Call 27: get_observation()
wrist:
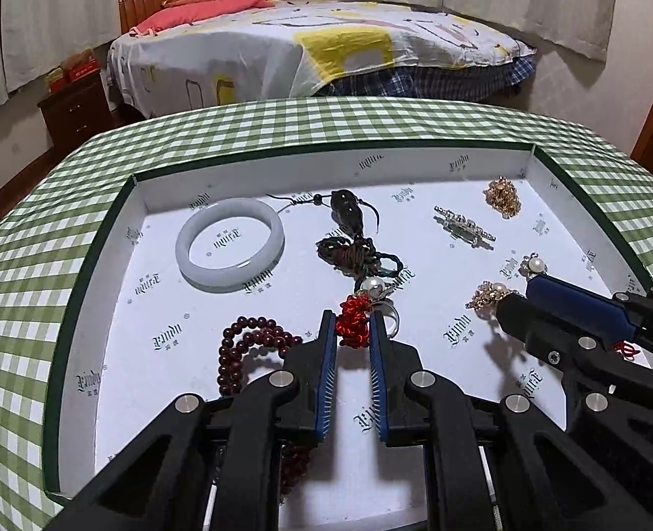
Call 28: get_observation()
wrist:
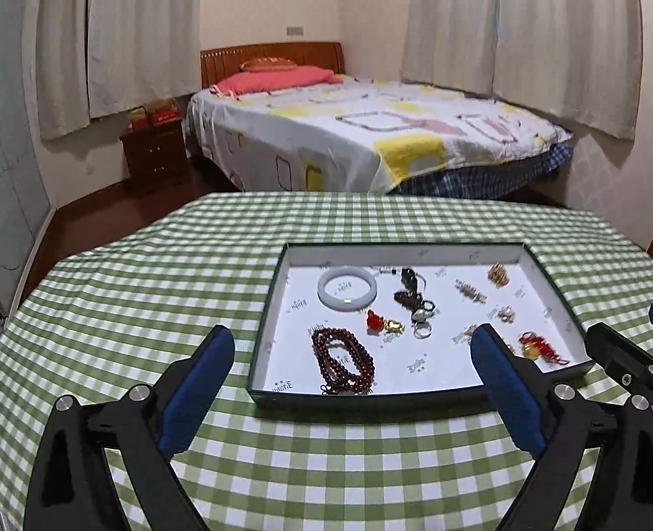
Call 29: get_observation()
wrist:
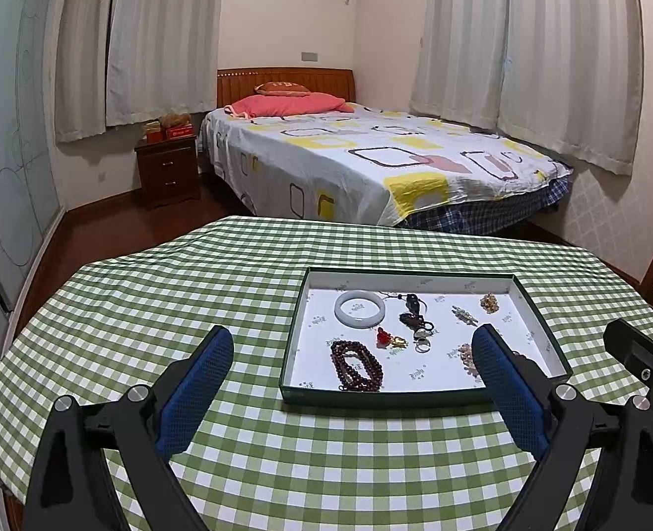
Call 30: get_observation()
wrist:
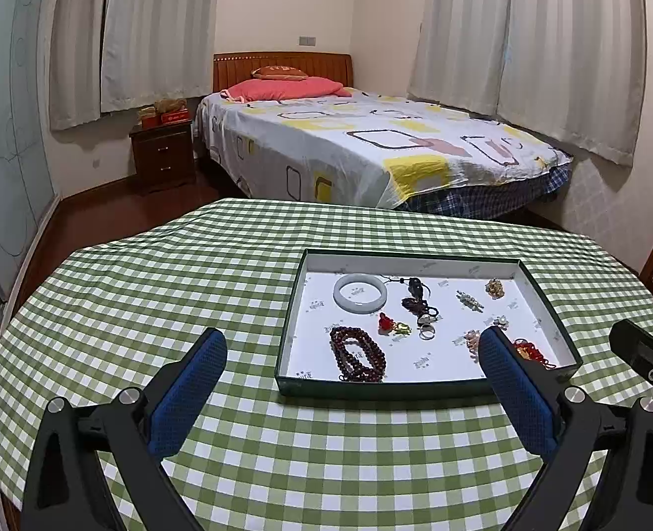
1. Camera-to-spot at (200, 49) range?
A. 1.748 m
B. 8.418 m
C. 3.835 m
A. 1.748 m
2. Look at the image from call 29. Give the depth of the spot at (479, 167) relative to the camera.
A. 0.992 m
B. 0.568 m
A. 0.992 m
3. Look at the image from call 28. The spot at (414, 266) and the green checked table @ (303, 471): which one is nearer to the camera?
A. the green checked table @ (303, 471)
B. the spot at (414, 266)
A. the green checked table @ (303, 471)
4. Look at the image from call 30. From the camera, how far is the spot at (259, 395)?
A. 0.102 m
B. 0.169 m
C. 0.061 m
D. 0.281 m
D. 0.281 m
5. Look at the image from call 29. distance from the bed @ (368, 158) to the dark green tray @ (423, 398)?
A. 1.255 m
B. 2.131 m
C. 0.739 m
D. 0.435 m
C. 0.739 m
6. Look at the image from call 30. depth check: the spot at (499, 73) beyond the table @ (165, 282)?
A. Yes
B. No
A. Yes
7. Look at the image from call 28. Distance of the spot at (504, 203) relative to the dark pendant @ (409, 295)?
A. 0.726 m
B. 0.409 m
B. 0.409 m
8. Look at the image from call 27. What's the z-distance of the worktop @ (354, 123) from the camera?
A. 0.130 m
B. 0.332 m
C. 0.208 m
B. 0.332 m
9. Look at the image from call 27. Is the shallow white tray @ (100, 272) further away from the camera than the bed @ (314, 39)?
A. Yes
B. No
B. No
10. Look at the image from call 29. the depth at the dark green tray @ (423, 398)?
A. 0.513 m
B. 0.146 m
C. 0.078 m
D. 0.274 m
D. 0.274 m
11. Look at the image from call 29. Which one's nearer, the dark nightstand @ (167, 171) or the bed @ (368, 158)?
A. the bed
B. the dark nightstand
A. the bed
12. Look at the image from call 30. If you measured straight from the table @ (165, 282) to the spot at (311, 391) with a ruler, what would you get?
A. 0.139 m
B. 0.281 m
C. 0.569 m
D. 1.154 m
B. 0.281 m
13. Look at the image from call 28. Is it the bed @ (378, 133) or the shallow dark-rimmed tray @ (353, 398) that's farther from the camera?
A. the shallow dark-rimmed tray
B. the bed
B. the bed
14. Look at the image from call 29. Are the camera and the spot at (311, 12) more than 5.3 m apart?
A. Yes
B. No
B. No
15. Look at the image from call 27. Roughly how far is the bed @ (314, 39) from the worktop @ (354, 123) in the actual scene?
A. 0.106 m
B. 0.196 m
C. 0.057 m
B. 0.196 m
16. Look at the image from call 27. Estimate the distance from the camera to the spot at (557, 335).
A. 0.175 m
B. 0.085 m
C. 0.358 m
B. 0.085 m
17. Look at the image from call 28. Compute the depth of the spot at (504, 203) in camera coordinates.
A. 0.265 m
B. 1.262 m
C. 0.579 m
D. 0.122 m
C. 0.579 m
